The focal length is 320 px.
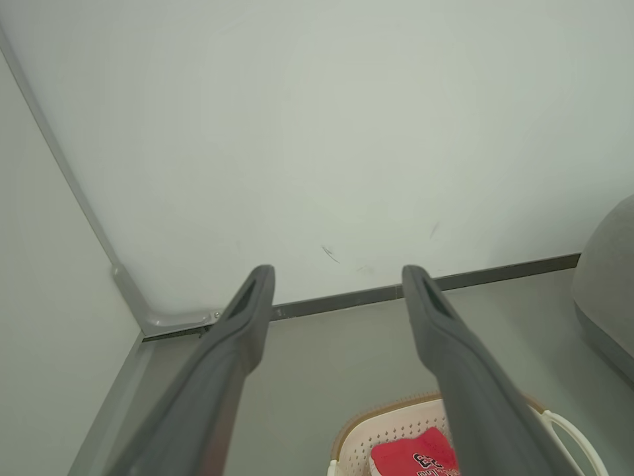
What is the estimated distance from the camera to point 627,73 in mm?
608

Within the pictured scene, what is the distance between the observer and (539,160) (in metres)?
0.706

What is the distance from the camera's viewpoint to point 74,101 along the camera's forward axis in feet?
2.130

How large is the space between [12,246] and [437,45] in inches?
32.30

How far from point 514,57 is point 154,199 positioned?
0.810 m

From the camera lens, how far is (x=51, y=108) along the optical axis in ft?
2.145

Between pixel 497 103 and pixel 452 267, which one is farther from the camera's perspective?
pixel 452 267

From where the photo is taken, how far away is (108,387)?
2.135ft

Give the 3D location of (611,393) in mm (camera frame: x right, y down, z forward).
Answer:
(557, 294, 523)

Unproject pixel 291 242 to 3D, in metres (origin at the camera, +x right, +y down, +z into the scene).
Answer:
(-0.060, 0.013, 0.788)

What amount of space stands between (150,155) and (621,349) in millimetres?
972

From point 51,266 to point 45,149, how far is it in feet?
0.769

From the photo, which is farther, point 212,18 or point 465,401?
point 212,18

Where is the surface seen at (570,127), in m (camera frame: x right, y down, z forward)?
(0.574, -0.253, 0.669)

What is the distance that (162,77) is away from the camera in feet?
2.080

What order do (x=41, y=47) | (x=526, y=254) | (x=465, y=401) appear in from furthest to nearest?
(x=526, y=254), (x=41, y=47), (x=465, y=401)

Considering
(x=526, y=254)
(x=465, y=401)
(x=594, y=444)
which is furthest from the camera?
(x=526, y=254)

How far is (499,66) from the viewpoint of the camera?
616 mm

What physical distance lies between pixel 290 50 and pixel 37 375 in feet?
2.301

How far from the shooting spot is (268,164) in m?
0.706

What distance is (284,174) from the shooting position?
0.716 meters

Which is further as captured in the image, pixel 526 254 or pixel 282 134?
pixel 526 254

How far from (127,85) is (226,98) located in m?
0.186
